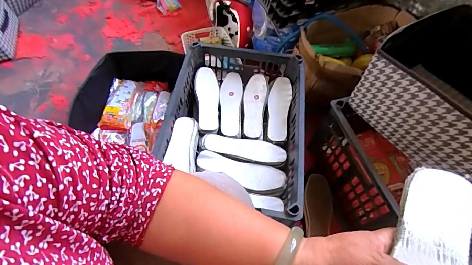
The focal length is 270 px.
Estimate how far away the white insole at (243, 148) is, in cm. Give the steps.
Opposite edges: (200, 143), (287, 156)
True size ≈ 23.8 cm
Size in pixels = √((287 - 200)² + (156 - 143)²) = 88 px
Depth = focal length · true size / size in pixels = 270 · 23.8 / 88 = 73.0 cm
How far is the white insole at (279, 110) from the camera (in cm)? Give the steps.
Opposite edges: (282, 76), (274, 143)
True size ≈ 20.0 cm
Size in pixels = √((282 - 274)² + (143 - 76)²) = 67 px
Depth = focal length · true size / size in pixels = 270 · 20.0 / 67 = 80.6 cm
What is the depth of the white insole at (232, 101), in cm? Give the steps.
Opposite edges: (232, 72), (229, 137)
True size ≈ 19.7 cm
Size in pixels = √((232 - 229)² + (137 - 72)²) = 65 px
Depth = focal length · true size / size in pixels = 270 · 19.7 / 65 = 81.8 cm
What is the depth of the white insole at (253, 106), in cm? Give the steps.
Opposite edges: (257, 74), (250, 138)
True size ≈ 19.4 cm
Size in pixels = √((257 - 250)² + (138 - 74)²) = 64 px
Depth = focal length · true size / size in pixels = 270 · 19.4 / 64 = 81.8 cm
